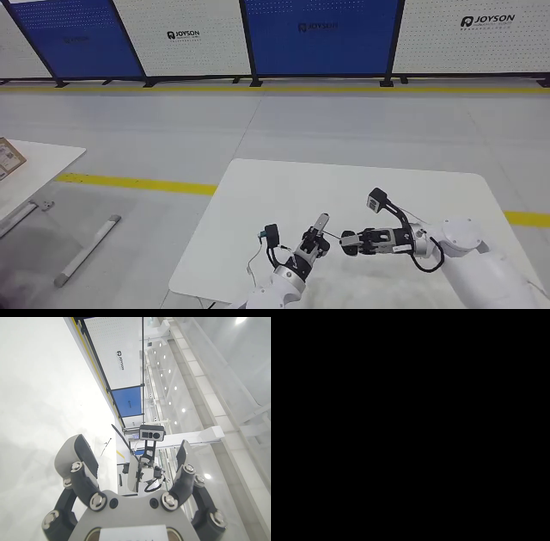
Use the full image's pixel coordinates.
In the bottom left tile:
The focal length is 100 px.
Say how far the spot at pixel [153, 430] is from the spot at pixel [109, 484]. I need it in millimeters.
414 mm.
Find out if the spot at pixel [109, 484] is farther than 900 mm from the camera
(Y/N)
N.
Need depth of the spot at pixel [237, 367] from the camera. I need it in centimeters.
231.0 cm.
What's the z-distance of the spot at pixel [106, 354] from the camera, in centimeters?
183.8 cm.
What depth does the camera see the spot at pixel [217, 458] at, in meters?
2.959 m.
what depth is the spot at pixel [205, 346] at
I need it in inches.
122.0 in.
